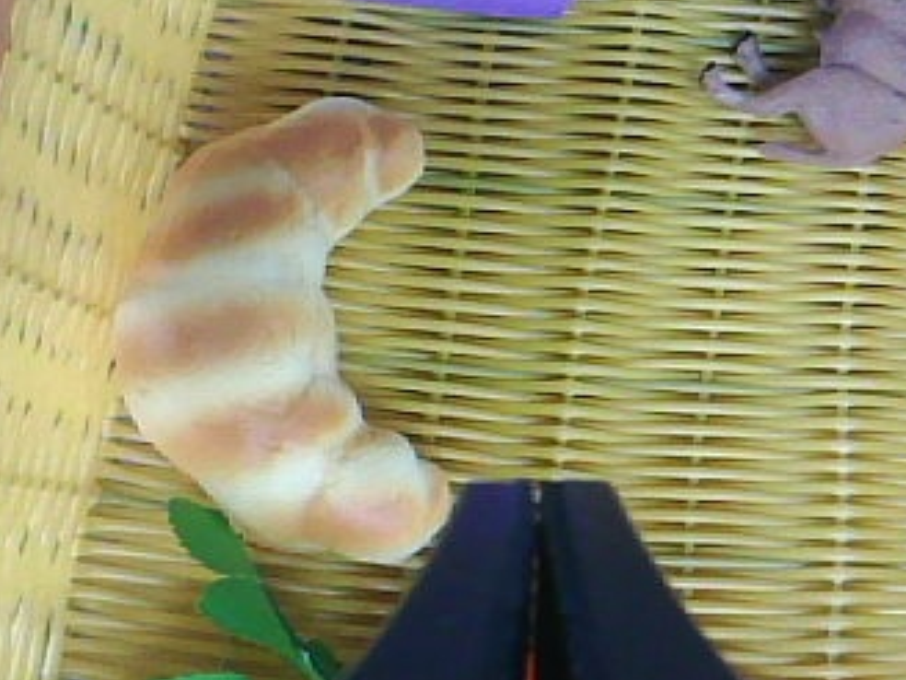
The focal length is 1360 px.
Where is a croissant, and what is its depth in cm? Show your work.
Location: (233, 391)
Edge pixels: (260, 128), (290, 549)
Span in pixels = sqrt((290 - 260)^2 + (549 - 128)^2) = 422 px
True span: about 9.9 cm
Distance = focal length * true span / span in pixels = 1360 * 9.9 / 422 = 31.9 cm
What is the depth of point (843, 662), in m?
0.327
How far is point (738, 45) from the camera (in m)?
0.367
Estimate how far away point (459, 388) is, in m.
0.338
